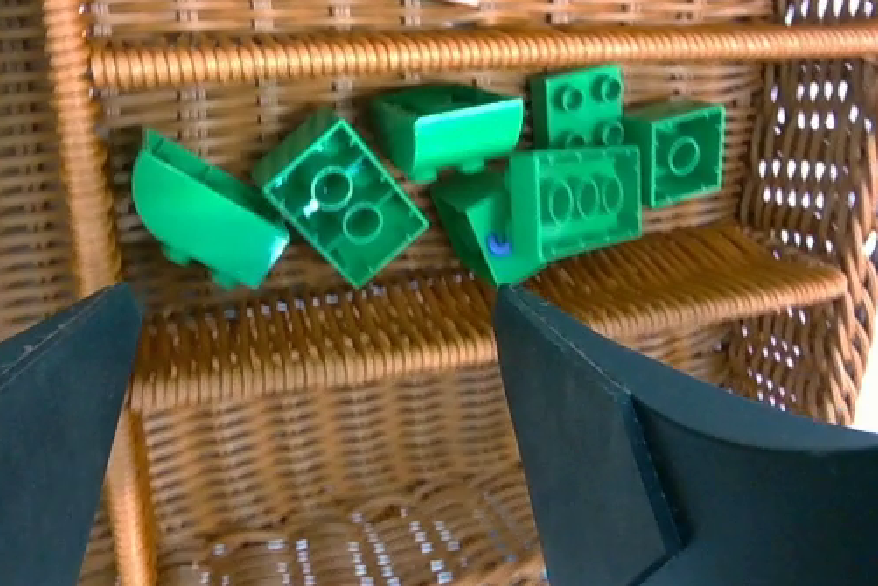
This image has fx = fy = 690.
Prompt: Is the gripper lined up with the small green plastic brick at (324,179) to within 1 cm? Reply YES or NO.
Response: NO

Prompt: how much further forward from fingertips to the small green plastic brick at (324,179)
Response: 6.2 cm in the pointing direction.

